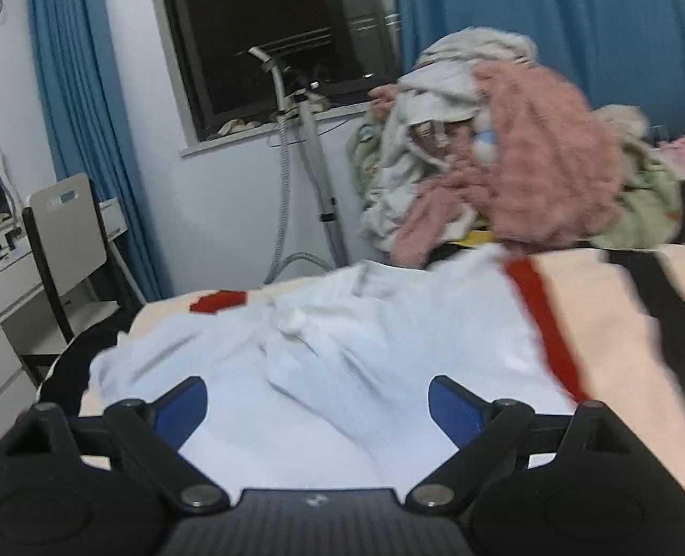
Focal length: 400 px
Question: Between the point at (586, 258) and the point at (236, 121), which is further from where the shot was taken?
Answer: the point at (236, 121)

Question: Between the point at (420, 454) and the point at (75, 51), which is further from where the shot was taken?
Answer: the point at (75, 51)

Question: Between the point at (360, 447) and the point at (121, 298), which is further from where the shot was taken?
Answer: the point at (121, 298)

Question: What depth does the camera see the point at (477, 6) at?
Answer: 1.180 metres

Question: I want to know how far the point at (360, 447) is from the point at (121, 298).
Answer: 1.513 metres

